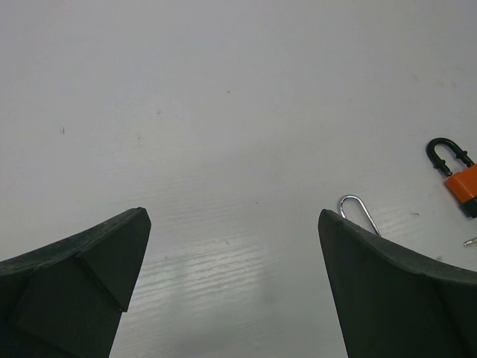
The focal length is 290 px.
range to the padlock ... 272 mm
the padlock L/R of the jaws ... Right
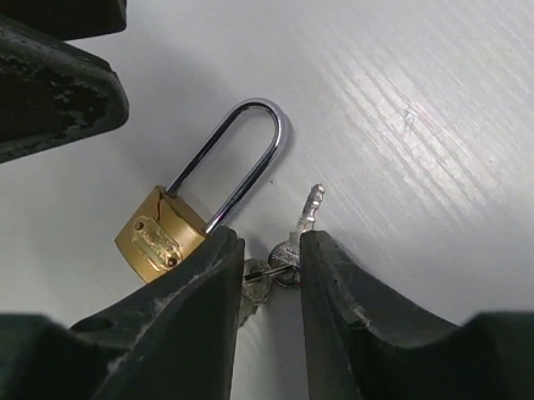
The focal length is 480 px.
range to the brass padlock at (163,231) ... 161 mm
the brass padlock L/R of the jaws ... Left
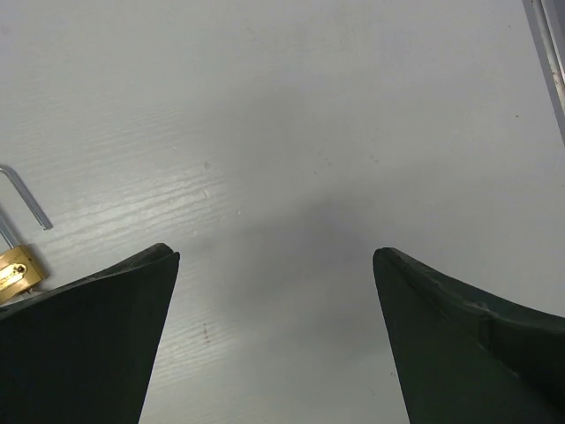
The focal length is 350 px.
range to the brass padlock ... 212 mm
the brass padlock L/R of the jaws ... Left
